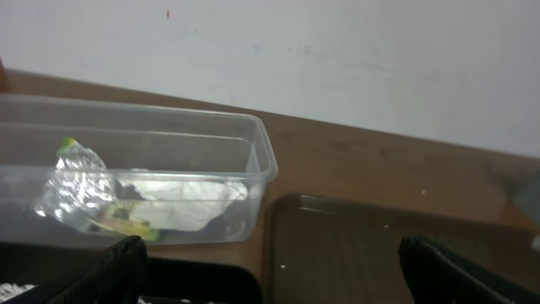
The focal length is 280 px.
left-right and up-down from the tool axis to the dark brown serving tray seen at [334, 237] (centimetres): right by 7.5, down by 16.3
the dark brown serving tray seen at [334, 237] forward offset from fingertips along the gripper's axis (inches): 7.0
